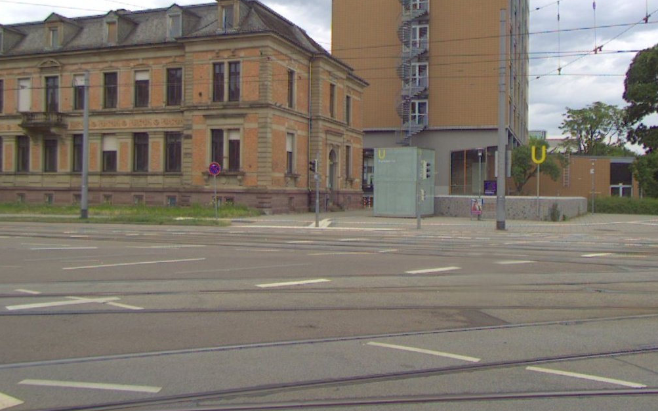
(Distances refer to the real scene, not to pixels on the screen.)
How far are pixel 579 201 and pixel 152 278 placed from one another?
45782 millimetres

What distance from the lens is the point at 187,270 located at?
11379 millimetres

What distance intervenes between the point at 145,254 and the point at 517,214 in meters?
28.5

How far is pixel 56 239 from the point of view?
1592 cm

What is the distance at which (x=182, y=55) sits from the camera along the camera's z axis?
41.3m

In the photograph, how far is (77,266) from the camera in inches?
451

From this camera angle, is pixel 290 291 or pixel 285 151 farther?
pixel 285 151

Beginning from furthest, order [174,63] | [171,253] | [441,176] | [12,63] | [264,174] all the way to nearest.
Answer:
[441,176], [12,63], [174,63], [264,174], [171,253]

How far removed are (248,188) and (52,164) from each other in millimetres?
16071

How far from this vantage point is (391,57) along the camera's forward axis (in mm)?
65101

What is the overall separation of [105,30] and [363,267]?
1514 inches

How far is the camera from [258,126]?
3956cm

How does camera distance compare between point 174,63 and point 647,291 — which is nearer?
point 647,291

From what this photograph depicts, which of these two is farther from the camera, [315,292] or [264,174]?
[264,174]

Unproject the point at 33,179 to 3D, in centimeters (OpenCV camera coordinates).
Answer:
(-2152, -178, 4648)

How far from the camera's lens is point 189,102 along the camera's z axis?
41.2 metres

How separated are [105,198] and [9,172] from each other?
1227cm

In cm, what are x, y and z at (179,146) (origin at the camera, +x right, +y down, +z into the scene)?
(-991, -375, 4242)

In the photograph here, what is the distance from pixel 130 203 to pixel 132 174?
6.95 meters

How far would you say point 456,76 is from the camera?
63.0 meters

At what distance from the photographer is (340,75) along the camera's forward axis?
166ft

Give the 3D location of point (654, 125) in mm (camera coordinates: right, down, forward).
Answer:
(39162, -9320, 78293)

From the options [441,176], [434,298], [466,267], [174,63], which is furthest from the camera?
[441,176]
